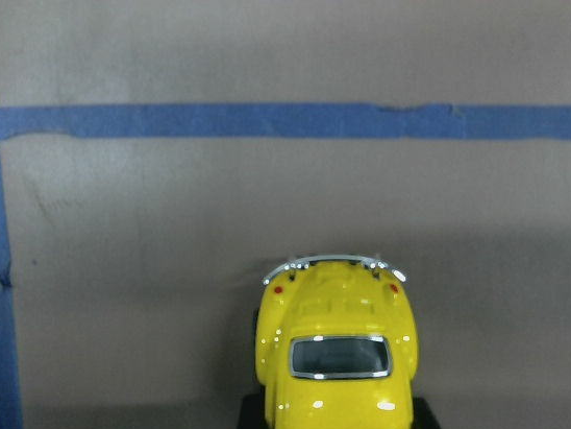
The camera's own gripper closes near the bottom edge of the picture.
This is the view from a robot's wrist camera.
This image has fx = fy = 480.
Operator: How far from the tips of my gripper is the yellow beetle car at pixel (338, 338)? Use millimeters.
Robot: 47 millimeters
